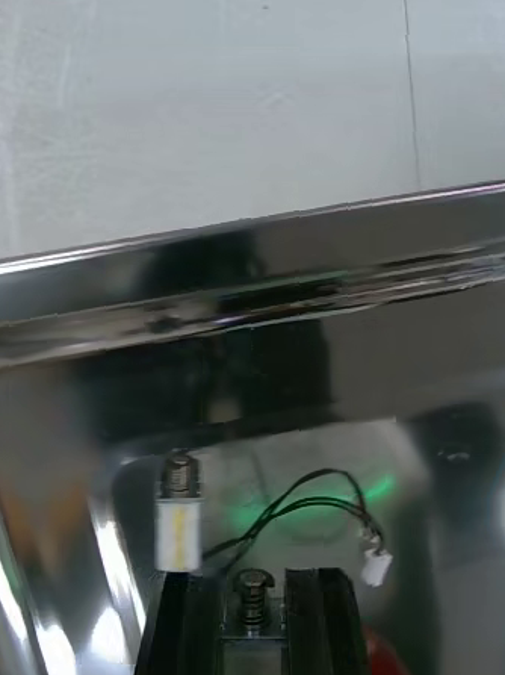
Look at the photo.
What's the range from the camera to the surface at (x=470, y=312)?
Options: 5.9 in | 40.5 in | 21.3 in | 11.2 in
5.9 in

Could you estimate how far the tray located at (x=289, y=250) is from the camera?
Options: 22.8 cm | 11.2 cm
11.2 cm

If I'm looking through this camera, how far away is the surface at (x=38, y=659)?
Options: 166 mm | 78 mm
166 mm

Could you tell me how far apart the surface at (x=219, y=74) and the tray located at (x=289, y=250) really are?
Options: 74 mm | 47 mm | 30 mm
47 mm

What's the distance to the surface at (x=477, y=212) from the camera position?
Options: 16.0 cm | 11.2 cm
11.2 cm

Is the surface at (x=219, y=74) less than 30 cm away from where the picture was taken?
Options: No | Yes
Yes

